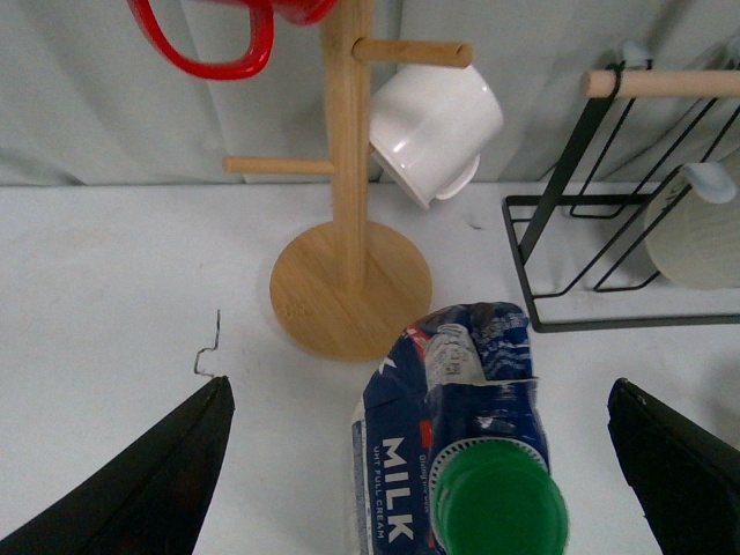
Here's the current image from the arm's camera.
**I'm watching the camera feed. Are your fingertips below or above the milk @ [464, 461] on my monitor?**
Above.

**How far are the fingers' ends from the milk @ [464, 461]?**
24mm.

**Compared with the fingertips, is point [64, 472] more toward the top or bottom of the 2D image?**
Bottom.

